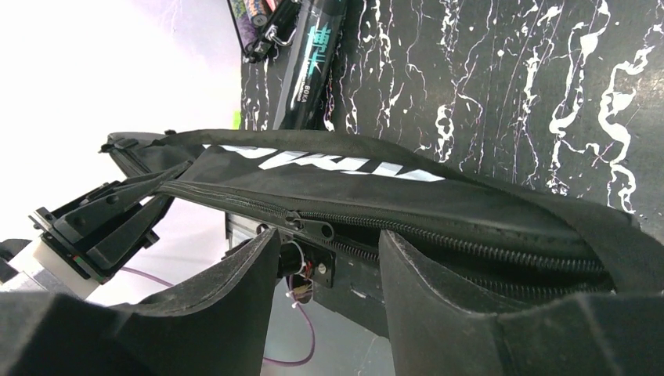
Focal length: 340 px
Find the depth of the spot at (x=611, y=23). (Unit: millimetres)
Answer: 300
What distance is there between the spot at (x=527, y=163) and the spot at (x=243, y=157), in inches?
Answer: 11.6
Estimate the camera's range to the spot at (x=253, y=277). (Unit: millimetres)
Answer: 98
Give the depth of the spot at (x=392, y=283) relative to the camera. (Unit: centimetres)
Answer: 11.3
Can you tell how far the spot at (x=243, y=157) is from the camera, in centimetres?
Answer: 30.4
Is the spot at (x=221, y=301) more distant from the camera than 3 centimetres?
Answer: yes
